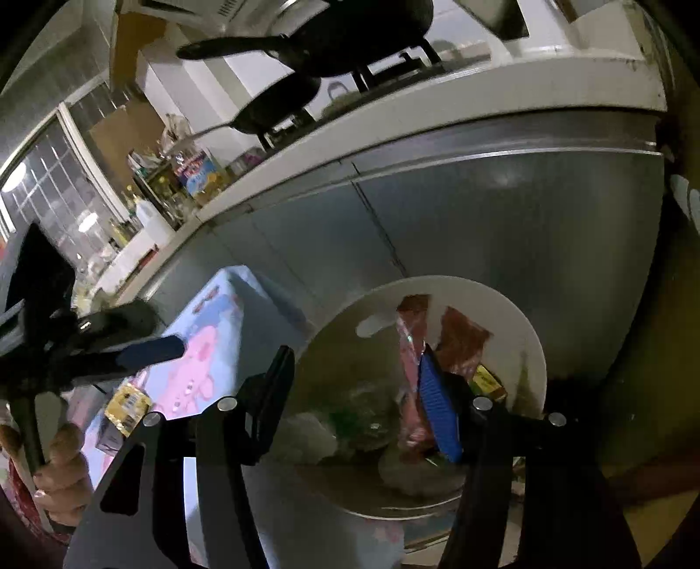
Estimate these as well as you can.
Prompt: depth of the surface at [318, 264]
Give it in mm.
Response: 606 mm

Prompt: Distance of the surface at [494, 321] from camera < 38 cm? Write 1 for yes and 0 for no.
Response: 1

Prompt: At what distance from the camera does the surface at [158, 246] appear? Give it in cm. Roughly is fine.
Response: 91 cm

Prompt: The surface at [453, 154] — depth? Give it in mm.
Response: 241 mm

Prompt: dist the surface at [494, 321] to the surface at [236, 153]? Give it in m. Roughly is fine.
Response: 1.35 m

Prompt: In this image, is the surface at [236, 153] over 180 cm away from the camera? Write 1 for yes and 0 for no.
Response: 0

